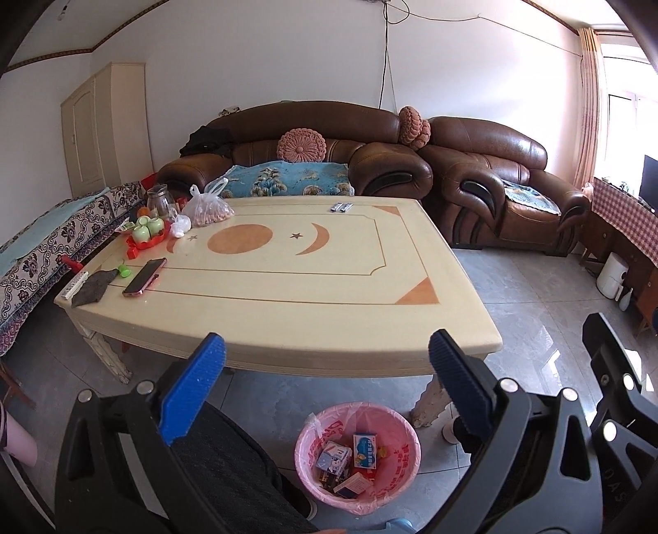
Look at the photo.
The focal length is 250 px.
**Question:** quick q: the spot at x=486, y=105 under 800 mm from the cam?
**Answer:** no

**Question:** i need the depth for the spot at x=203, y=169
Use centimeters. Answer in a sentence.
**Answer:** Along the camera's viewing axis, the spot at x=203, y=169 is 150.8 cm out.

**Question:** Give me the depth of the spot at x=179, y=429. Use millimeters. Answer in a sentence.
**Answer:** The spot at x=179, y=429 appears at a camera distance of 65 mm.

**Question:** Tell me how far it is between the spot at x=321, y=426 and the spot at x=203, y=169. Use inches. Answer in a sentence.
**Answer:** The direct distance between the spot at x=321, y=426 and the spot at x=203, y=169 works out to 65.8 in.

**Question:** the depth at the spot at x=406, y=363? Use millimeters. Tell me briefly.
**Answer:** The spot at x=406, y=363 sits 420 mm from the camera.

